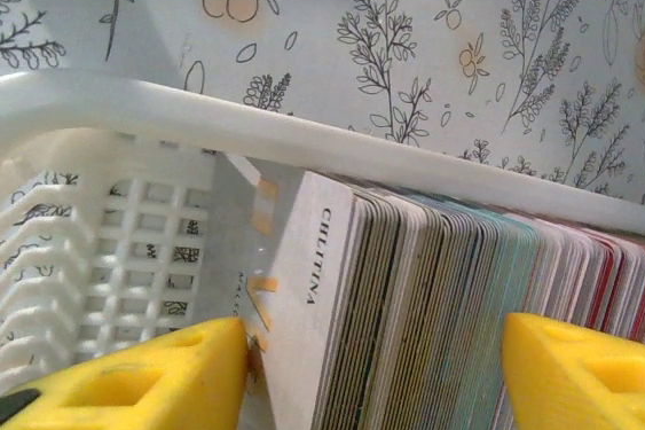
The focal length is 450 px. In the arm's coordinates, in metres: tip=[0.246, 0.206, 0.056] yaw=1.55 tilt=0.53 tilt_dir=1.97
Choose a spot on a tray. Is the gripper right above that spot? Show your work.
Tray: at (345, 137)
Going straight down, the gripper lands at: (375, 336)
Error right in the image ≈ -0.004 m
Error up in the image ≈ 0.043 m
Image right, in the arm's axes = (cos(yaw), sin(yaw)) = (cos(1.55), sin(1.55)) = (0.021, 1.000)
Image up, in the arm's axes = (-sin(yaw), cos(yaw)) = (-1.000, 0.021)
Move = error right × image right + error up × image up = -0.004 × (0.021, 1.000) + 0.043 × (-1.000, 0.021) = (-0.043, -0.003) m
Goal = tip + move = (0.246, 0.206) + (-0.043, -0.003) = (0.203, 0.203) m
Distance to move = √((-0.043)² + (-0.003)²) = 0.043 m
Lined up (within 0.02 m)? 0.043 ≥ 0.02, so no
